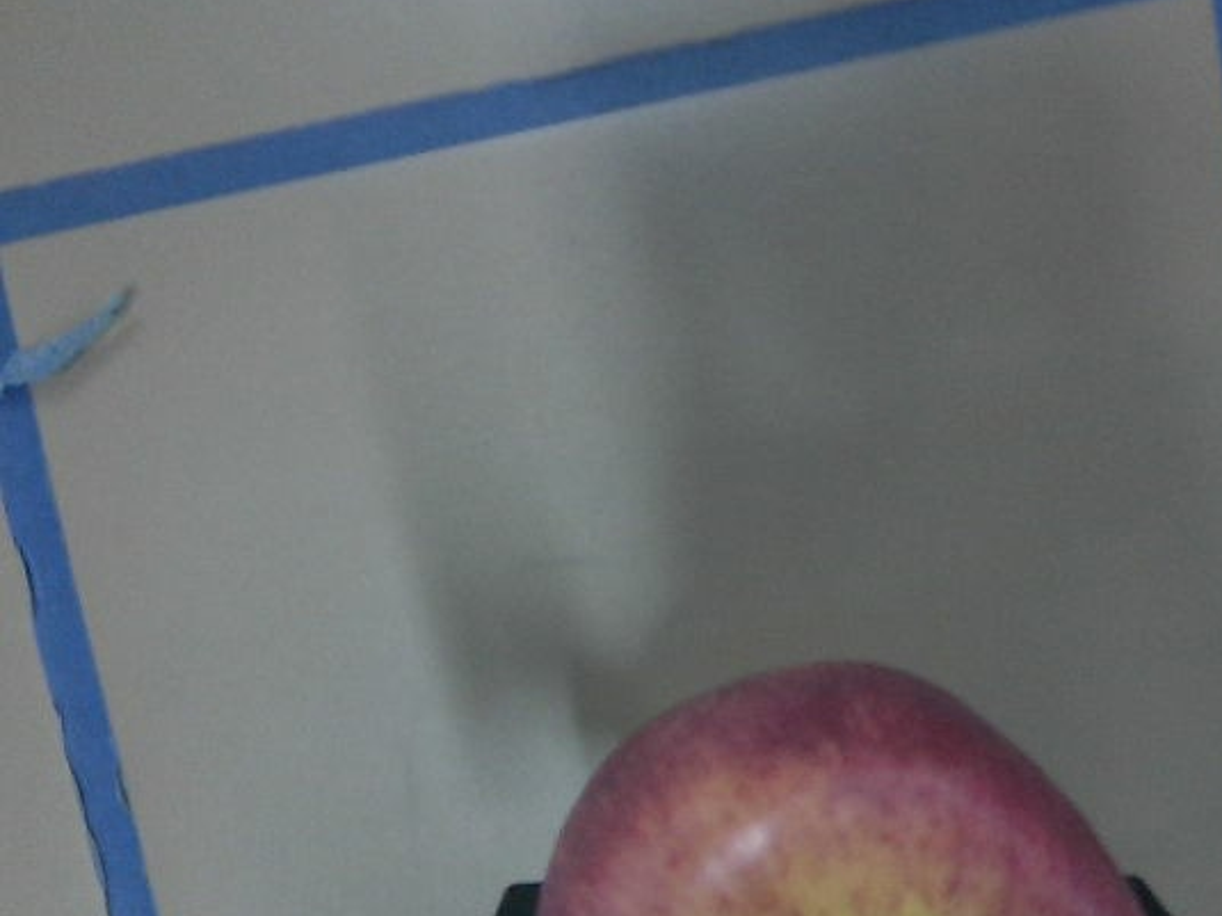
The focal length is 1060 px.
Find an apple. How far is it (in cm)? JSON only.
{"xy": [814, 880], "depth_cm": 12.1}
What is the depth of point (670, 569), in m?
0.203
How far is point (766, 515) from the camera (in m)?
0.202
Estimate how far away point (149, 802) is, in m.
0.204
